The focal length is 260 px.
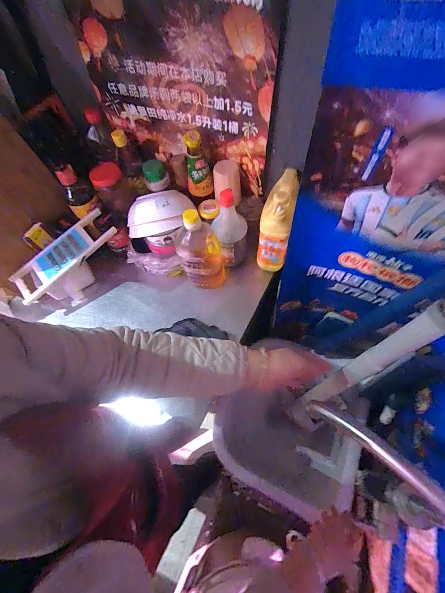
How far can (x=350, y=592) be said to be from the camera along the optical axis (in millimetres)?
557

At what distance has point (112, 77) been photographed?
21.07 inches

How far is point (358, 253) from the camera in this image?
43.5 cm

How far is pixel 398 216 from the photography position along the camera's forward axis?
0.345 metres

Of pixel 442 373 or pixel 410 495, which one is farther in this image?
pixel 442 373

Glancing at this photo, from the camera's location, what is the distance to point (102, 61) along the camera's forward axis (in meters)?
0.511

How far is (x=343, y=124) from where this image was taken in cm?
27.6

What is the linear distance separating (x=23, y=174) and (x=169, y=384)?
0.624m

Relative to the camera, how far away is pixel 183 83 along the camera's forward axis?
1.586 feet

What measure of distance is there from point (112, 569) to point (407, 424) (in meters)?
0.579

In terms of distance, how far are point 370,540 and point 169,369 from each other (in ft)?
2.008

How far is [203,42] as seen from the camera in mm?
403

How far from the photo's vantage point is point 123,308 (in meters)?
0.674

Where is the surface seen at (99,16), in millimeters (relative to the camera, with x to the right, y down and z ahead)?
(-251, -575, 508)

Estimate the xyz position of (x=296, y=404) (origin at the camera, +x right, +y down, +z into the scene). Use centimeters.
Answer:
(22.4, 32.5, 79.2)

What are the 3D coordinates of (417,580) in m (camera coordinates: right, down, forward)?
(0.306, 0.444, 0.419)

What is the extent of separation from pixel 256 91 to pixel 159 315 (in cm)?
52.5

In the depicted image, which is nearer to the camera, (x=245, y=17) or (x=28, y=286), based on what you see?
(x=245, y=17)

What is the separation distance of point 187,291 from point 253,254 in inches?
7.83

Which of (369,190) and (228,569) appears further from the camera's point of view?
(228,569)

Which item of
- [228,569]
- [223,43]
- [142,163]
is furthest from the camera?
[142,163]

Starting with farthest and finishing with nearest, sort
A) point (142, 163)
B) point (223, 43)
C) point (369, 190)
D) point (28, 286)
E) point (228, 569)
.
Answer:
point (142, 163) → point (28, 286) → point (228, 569) → point (223, 43) → point (369, 190)

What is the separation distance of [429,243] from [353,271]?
134 mm
